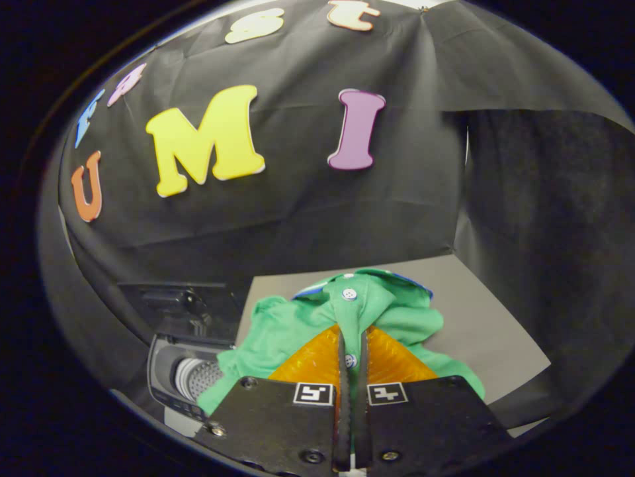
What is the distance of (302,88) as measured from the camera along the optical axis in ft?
1.473

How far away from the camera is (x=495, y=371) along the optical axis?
0.122 m

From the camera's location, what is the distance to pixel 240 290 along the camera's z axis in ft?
2.577

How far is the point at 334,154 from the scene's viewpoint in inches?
22.68

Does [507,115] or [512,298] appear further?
[512,298]

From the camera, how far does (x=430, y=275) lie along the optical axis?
0.312 metres

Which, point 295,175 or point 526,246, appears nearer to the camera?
point 526,246

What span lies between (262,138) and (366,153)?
1.009 feet

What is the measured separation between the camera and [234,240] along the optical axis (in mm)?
674

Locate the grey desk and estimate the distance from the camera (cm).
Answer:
(489, 324), 18.8 cm

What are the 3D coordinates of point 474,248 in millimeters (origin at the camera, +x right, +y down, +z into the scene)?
(506, 36, 557)

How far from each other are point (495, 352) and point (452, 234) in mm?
574

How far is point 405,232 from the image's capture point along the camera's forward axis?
68.0cm

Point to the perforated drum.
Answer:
(198, 377)

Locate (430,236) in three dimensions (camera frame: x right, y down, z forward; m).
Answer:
(0.384, -0.010, 0.654)

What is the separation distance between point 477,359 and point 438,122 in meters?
0.682

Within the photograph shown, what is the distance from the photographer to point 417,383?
58 mm

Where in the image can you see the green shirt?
(350,311)

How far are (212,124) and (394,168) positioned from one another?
0.573 m

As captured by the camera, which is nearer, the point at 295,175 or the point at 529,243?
the point at 529,243
